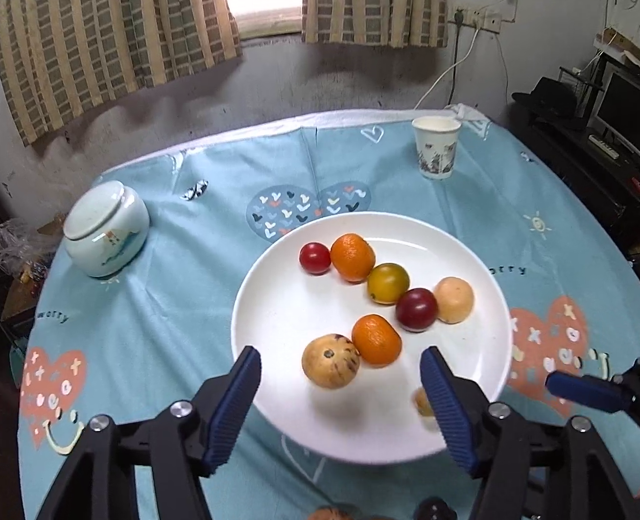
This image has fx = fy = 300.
[request] How far into the scene is the pale round fruit seen at (453,299), counting from the camera?
[reply] About 25.5 cm from the camera.
[request] How far into the scene is the white plate seen at (271,314), counting from the camera?
[reply] About 28.3 cm from the camera.
[request] How far into the scene is the paper cup seen at (435,146), counting from the camera?
[reply] About 37.8 cm from the camera.
[request] How far into the scene is the lidded ceramic jar seen at (106,228), counting from the camera?
[reply] About 30.3 cm from the camera.
[request] How far into the scene is the dark red plum seen at (416,309), counting from the camera?
[reply] About 24.4 cm from the camera.
